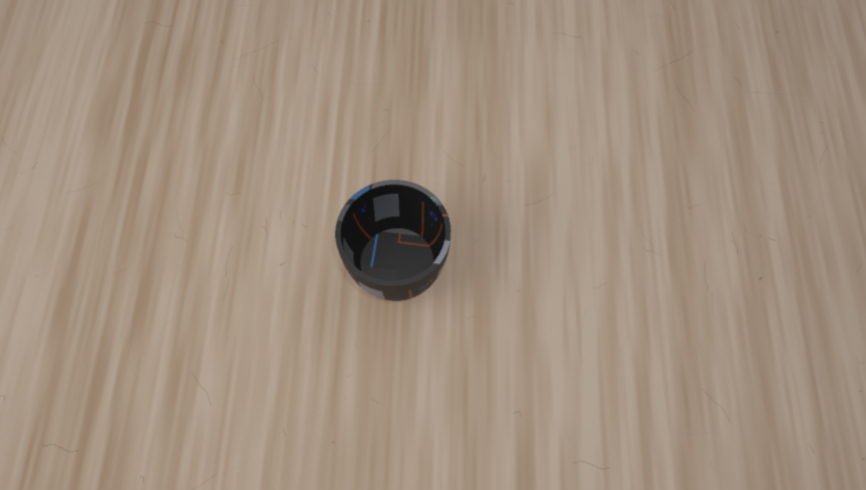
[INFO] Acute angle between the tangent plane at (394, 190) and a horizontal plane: 89 deg
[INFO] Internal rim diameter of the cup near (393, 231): 0.042 m
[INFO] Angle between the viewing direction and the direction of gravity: 22 deg
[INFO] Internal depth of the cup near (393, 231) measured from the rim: 0.034 m
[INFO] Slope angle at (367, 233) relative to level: 74 deg
